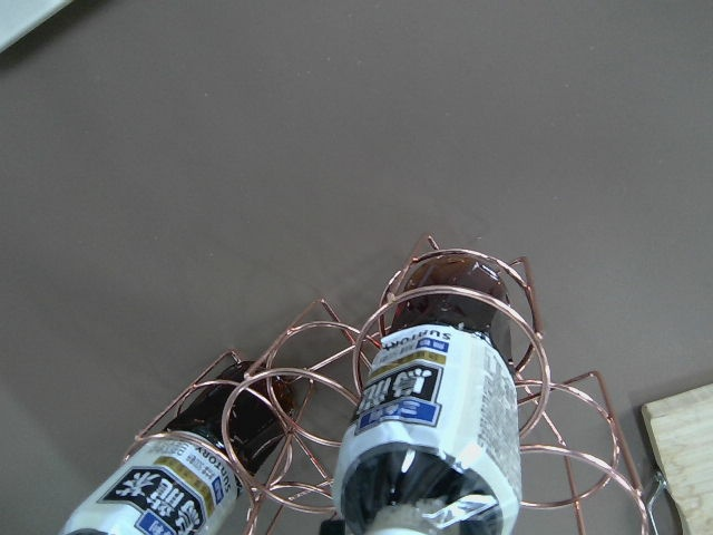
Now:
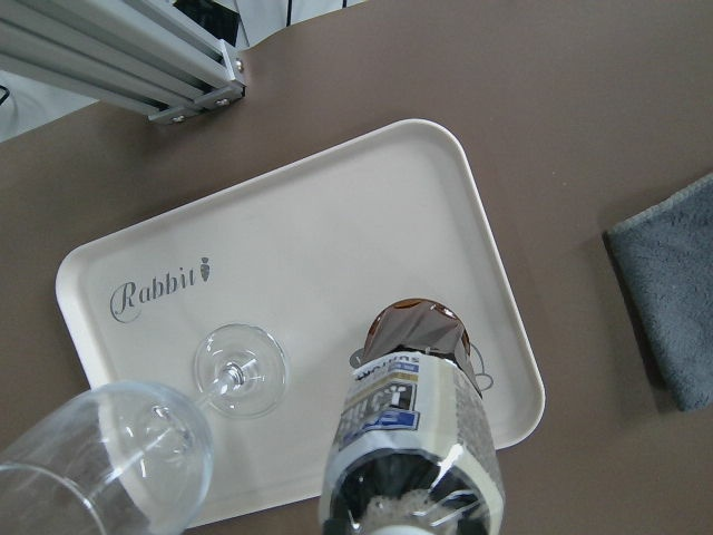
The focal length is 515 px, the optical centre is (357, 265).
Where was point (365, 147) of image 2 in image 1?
out of view
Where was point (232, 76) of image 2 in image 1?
out of view
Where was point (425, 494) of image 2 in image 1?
moved
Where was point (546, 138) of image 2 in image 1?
out of view
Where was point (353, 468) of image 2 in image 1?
moved
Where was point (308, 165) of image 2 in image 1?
out of view
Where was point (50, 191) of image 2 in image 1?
out of view
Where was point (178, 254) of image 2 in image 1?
out of view
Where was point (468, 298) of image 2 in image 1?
out of view
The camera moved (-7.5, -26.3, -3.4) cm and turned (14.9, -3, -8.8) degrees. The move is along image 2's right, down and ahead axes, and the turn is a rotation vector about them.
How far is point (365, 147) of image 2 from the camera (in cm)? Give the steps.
In image 1: out of view, so can't triangulate
Depth by eye ≈ 33.9 cm
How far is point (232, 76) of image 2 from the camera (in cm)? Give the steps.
In image 1: out of view, so can't triangulate
Depth by eye ≈ 32.5 cm
